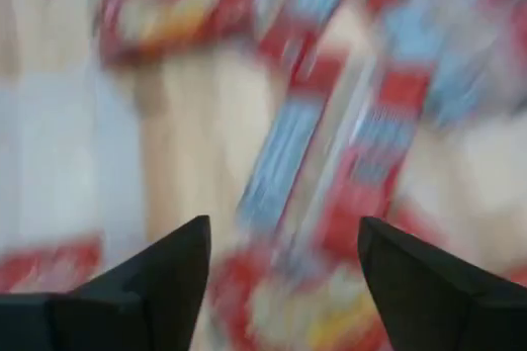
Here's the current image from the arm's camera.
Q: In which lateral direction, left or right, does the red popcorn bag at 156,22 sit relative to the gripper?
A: Left.
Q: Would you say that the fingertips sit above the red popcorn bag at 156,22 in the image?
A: No.
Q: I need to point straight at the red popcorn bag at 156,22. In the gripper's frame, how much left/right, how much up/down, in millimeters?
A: Left 108 millimeters, up 83 millimeters.
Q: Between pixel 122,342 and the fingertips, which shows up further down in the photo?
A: Pixel 122,342.
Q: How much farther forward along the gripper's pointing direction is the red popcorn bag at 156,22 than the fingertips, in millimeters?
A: 261 millimeters.
